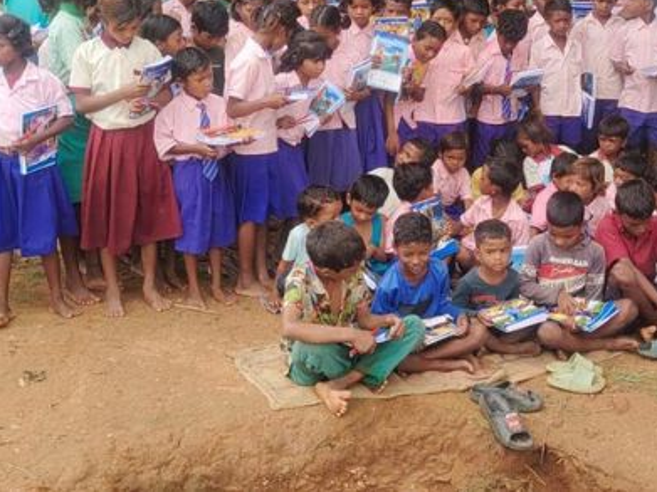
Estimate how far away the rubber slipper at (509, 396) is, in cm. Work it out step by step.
Edge pixels: (472, 387), (543, 406)
Actual size across the line of sight ≈ 33.1 cm
Size in the image = √((543 - 472)² + (406 - 387)²) = 73 px
Focal length ≈ 1000 px
Depth = focal length · actual size / size in the image = 1000 · 33.1 / 73 = 453.4 cm
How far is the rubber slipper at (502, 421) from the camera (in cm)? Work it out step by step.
Edge pixels: (488, 392), (520, 451)
Actual size across the line of sight ≈ 28.1 cm
Size in the image = √((520 - 488)² + (451 - 392)²) = 67 px
Depth = focal length · actual size / size in the image = 1000 · 28.1 / 67 = 419.4 cm
